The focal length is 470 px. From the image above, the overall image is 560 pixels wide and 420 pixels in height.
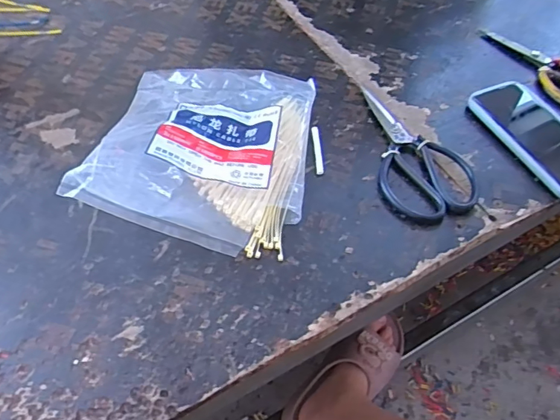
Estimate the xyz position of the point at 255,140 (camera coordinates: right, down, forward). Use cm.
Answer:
(-2.5, -7.1, 48.7)

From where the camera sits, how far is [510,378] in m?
0.90

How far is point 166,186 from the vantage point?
418 mm

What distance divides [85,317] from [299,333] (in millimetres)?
177

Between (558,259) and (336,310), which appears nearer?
(336,310)

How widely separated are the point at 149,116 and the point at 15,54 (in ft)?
0.80

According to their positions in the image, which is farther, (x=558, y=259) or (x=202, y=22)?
(x=558, y=259)

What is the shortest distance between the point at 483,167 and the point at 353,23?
28.4 cm

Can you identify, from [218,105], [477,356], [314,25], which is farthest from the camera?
[477,356]

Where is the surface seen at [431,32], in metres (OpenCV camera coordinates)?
(0.208, -0.244, 0.641)

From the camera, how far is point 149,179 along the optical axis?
0.42m

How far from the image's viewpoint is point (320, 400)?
66.9 centimetres

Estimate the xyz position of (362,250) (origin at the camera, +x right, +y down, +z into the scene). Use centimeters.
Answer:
(7.6, 3.7, 43.1)

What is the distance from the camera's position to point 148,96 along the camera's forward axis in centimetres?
54.6

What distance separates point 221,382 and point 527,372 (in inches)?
30.67

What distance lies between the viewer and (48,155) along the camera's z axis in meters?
0.50

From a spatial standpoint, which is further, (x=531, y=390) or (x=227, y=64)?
(x=531, y=390)

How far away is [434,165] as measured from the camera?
1.608 ft

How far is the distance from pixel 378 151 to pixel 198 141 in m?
0.19

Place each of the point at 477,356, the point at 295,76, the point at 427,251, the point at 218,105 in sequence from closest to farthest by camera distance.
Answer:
the point at 427,251 → the point at 218,105 → the point at 295,76 → the point at 477,356

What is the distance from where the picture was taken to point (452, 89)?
56.9 centimetres

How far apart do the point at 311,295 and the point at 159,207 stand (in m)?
0.15

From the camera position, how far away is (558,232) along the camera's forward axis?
104.7 centimetres
